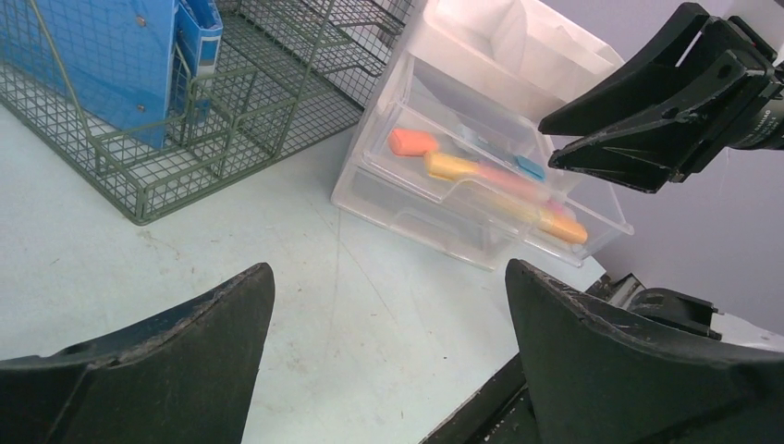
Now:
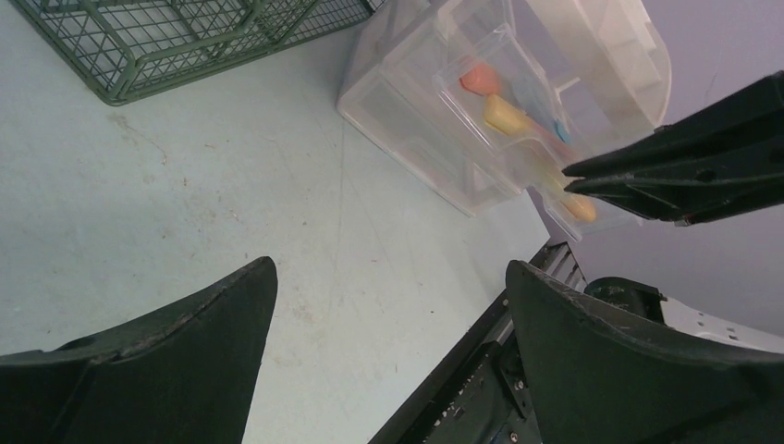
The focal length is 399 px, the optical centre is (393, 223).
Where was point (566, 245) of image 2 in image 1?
[632, 277]
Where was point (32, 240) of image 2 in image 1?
[76, 324]
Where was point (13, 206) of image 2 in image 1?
[66, 302]
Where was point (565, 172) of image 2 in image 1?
moved
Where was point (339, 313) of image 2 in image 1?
[335, 363]
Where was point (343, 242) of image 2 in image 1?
[340, 302]
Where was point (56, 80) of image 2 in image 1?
[104, 216]
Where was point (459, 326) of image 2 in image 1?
[481, 370]
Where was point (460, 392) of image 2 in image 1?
[487, 437]
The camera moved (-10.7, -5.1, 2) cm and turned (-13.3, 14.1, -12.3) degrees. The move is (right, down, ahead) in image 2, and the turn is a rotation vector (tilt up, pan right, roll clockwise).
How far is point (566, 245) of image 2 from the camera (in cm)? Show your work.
Same point in image 1: (632, 277)
Lens distortion: small
Corrected for the turn = (632, 277) rotated by (13.3, -14.1, 12.3) degrees = (506, 218)
Disparity in x = 506 - 566 = -60 px
Pixels from centre = 506 - 393 = 113 px
Depth = (focal length * move right - pixels from centre * move ahead) / disparity = (399 * (-10.7) - 113 * 2) / (-60) = (-4269.3 - 226) / (-60) = -4495.3 / (-60) = 74.9 cm
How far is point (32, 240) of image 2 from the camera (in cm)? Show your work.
Same point in image 1: (76, 324)
Lens distortion: small
Corrected for the turn = (76, 324) rotated by (13.3, -14.1, 12.3) degrees = (-130, 144)
Disparity in x = -130 - 32 = -162 px
Pixels from centre = -130 - 393 = -523 px
Depth = (focal length * move right - pixels from centre * move ahead) / disparity = (399 * (-10.7) - (-523) * 2) / (-162) = (-4269.3 - (-1046)) / (-162) = -3223.3 / (-162) = 19.9 cm
